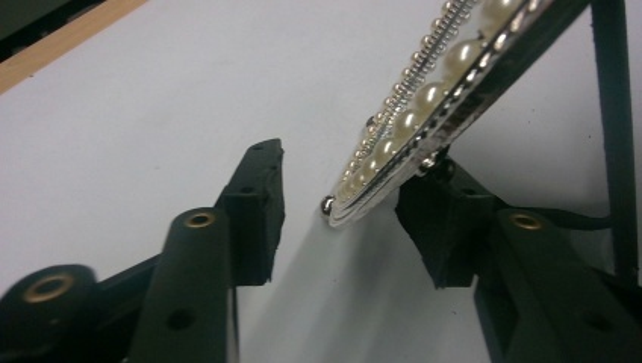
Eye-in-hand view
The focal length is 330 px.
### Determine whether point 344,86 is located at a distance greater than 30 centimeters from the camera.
Nope.

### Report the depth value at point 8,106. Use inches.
Roughly 9.2 inches from the viewpoint.

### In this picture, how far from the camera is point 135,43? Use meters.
It's 0.271 meters away.

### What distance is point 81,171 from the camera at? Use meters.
Somewhere near 0.190 meters.

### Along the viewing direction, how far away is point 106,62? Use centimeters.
Roughly 25.7 centimeters.

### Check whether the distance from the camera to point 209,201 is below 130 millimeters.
Nope.

